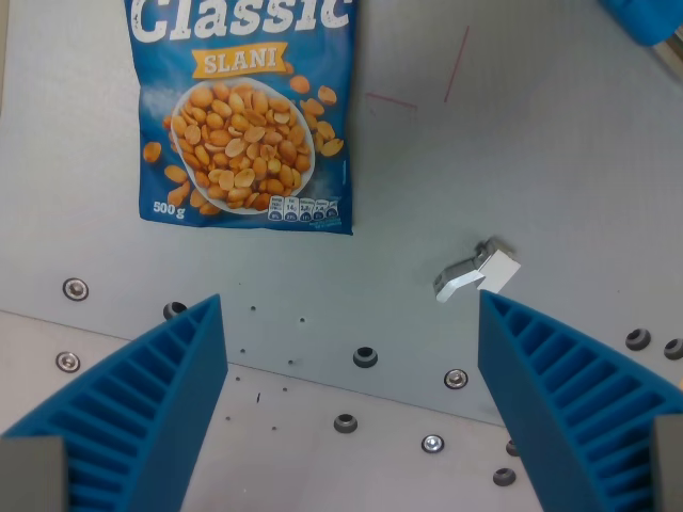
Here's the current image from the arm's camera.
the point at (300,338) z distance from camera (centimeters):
47.0
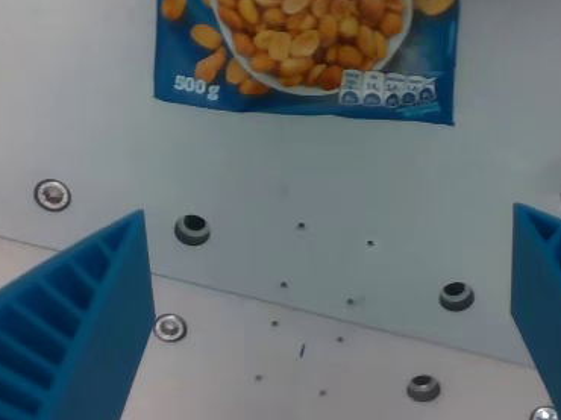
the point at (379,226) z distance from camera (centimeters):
46.0
